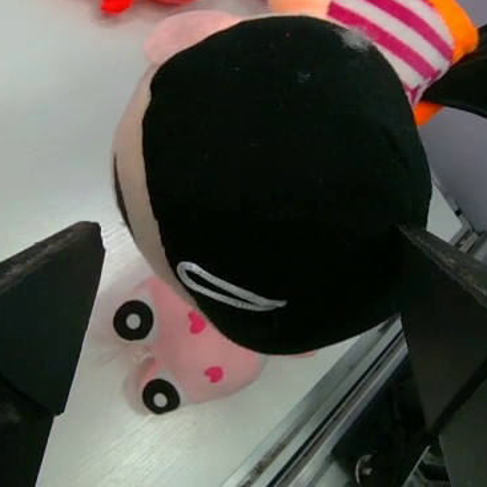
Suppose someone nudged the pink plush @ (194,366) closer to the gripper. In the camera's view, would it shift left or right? right
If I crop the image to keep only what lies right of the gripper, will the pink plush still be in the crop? no
